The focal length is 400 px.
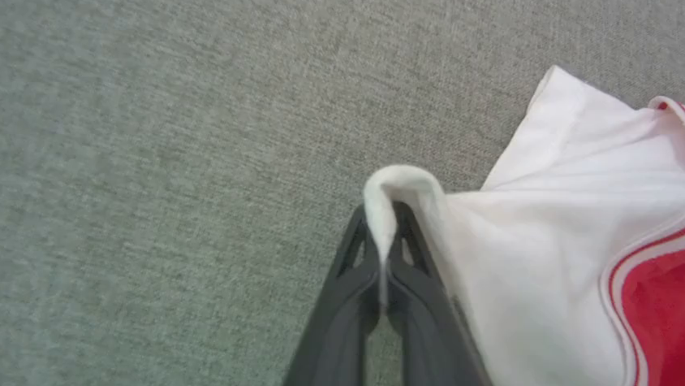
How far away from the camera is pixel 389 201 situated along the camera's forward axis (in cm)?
9.0

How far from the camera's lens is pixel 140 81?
0.367 feet

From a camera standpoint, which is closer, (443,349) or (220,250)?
(443,349)

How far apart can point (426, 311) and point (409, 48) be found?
3.53 inches

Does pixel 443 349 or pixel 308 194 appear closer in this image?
pixel 443 349

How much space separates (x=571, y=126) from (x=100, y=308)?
14.7 cm

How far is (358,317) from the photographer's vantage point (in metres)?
0.07

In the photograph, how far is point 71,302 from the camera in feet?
0.35

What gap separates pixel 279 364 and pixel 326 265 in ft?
0.09

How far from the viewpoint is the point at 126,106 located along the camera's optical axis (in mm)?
111

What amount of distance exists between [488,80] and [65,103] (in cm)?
12.4

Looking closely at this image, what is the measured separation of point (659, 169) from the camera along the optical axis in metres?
0.12

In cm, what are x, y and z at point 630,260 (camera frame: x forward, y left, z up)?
(11.6, -9.0, -2.2)

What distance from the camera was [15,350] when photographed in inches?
4.11

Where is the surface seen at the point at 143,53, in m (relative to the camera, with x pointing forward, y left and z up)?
(0.113, 0.054, 0.038)

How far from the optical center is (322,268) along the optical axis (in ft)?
0.38

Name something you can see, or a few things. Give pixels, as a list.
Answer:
- white sleeve (529, 257)
